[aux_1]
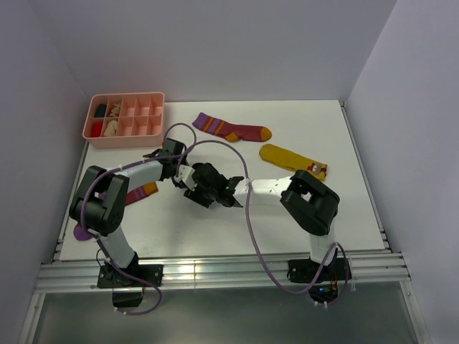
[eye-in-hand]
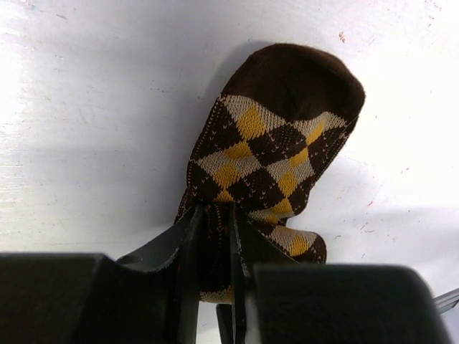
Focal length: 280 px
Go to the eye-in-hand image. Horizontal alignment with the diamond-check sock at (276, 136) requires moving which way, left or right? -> Right
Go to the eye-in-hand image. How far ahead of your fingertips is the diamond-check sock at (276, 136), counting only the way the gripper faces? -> 0.7 inches
